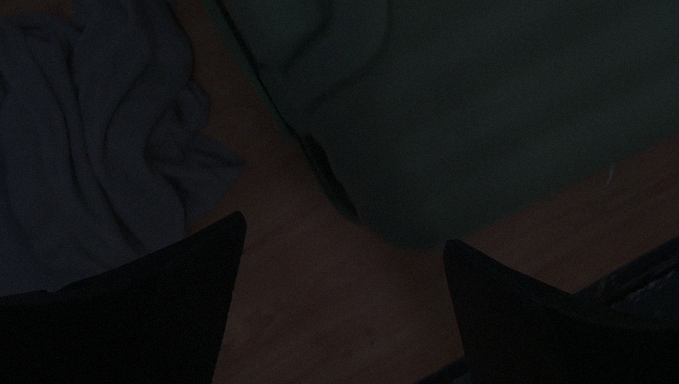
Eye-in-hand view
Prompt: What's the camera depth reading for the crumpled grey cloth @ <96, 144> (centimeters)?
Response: 31.2

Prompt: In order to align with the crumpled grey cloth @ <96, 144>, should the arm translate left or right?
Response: left

